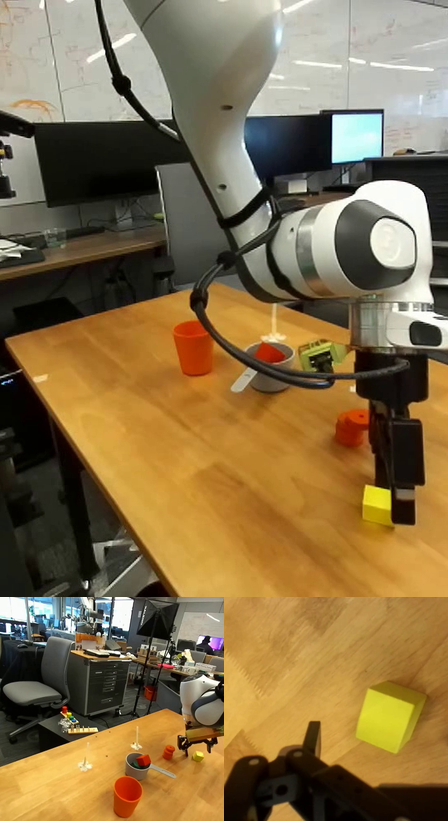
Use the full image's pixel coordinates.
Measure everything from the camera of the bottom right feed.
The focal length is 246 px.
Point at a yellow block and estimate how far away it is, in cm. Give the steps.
Pixel: (386, 718)
Endpoints: (375, 746), (400, 685)
Size in the image = √((400 − 375)² + (746 − 685)²) = 66 px
True size ≈ 4.1 cm
Depth = focal length × true size / size in the image = 246 × 4.1 / 66 = 15.3 cm
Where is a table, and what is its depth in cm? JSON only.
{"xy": [274, 630], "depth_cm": 18.7}
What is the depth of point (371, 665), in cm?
16.7
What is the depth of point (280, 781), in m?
0.112
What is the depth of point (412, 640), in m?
0.152
